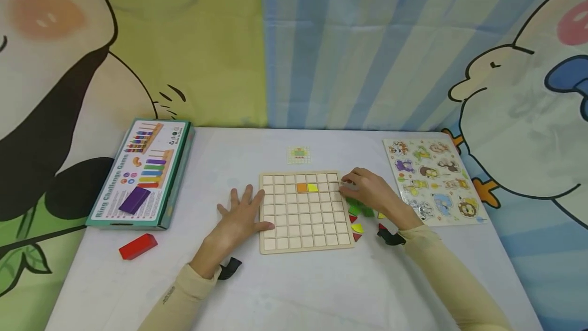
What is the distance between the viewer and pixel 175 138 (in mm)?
565

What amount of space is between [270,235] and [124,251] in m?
0.299

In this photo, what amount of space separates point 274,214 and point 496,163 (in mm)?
630

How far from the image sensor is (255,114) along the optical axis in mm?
637

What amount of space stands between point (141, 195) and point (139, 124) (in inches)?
9.17

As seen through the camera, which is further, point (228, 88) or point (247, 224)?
point (228, 88)

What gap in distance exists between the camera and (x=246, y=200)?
0.510m

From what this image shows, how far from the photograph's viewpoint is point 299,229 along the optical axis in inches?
20.83

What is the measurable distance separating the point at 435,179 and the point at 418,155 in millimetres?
94

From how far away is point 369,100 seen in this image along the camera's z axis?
61.9 centimetres

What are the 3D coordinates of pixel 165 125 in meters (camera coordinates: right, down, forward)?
(-0.337, -0.115, 0.582)

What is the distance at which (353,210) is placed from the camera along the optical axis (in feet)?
1.857

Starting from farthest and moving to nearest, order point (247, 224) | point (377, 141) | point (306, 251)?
1. point (377, 141)
2. point (306, 251)
3. point (247, 224)

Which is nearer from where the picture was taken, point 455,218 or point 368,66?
point 368,66

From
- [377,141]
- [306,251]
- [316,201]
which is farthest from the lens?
[377,141]

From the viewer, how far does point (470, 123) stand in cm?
66.5

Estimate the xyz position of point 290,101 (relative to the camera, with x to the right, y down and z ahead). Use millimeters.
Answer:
(-10, -184, 577)

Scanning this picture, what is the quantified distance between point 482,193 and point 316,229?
0.509m

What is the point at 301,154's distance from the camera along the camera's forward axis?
24.93 inches

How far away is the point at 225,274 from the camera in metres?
0.422

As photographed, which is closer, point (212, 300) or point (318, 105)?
point (212, 300)

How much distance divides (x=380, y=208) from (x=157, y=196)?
1.590 feet

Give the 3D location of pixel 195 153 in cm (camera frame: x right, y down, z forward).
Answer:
(-26.9, -3.6, 60.3)
